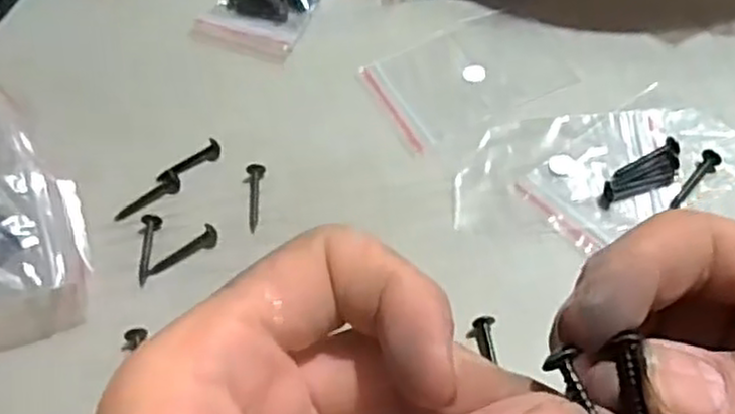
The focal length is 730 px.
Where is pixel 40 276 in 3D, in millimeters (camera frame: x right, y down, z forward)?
(-117, 25, 274)

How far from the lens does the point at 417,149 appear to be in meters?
0.32

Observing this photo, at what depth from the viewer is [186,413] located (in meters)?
0.14

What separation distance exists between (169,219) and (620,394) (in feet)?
0.71

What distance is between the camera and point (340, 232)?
0.16 m

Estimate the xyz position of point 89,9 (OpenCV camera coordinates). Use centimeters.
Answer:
(-15.0, -10.7, 41.0)

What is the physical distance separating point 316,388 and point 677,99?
22.5 cm

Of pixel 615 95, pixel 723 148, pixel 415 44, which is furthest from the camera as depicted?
pixel 415 44

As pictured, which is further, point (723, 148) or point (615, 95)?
point (615, 95)

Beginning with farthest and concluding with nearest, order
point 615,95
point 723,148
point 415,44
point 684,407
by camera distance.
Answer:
point 415,44, point 615,95, point 723,148, point 684,407

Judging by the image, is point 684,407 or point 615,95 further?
point 615,95

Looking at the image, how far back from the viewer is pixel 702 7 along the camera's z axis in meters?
0.34

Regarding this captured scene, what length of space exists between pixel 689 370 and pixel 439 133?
0.19 m

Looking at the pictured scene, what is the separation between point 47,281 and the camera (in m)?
0.27

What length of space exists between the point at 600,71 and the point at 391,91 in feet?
0.32

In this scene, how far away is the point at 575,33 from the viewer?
0.34 metres

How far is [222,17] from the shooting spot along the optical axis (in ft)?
1.27

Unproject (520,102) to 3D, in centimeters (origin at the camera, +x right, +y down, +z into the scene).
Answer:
(6.9, -4.7, 32.3)

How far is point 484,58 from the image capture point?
1.123 feet

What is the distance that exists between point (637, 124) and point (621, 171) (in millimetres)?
28

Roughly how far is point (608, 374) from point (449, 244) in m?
0.14

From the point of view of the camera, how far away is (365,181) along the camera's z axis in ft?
1.02

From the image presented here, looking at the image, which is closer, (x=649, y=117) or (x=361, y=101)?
(x=649, y=117)
